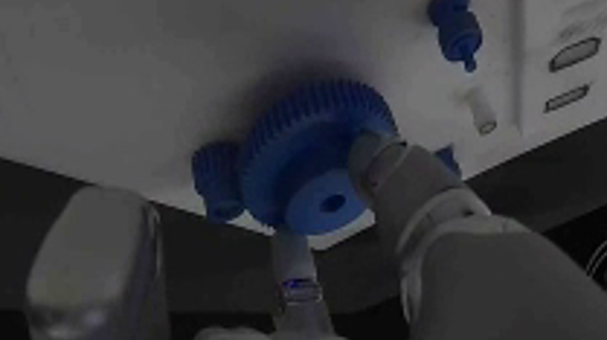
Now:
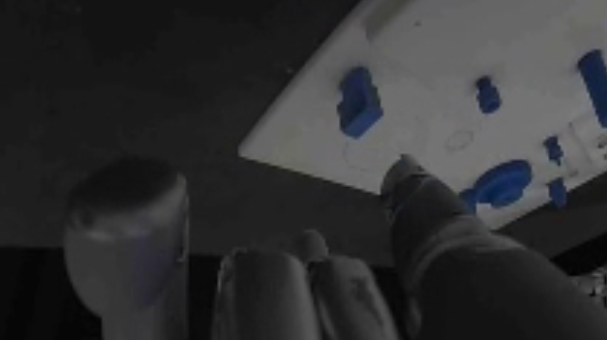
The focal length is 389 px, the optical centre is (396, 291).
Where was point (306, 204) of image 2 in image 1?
out of view
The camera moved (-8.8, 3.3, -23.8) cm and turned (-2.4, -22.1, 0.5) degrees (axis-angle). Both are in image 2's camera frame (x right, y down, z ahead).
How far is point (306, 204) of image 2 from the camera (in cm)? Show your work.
In image 1: out of view, so can't triangulate
Estimated depth ~ 33.3 cm
